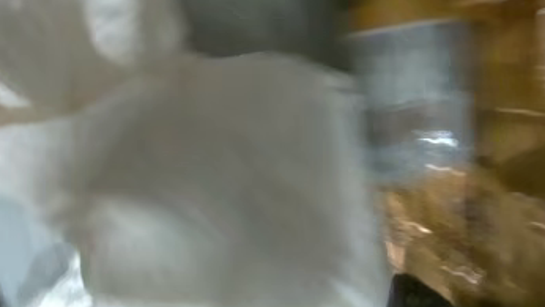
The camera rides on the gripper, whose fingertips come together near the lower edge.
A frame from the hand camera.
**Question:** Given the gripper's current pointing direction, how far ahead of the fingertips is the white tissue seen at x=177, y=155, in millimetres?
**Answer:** 10 millimetres

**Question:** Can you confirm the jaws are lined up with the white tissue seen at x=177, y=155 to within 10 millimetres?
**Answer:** nope

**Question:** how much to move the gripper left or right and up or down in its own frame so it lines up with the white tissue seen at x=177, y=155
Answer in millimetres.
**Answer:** left 3 millimetres, up 26 millimetres

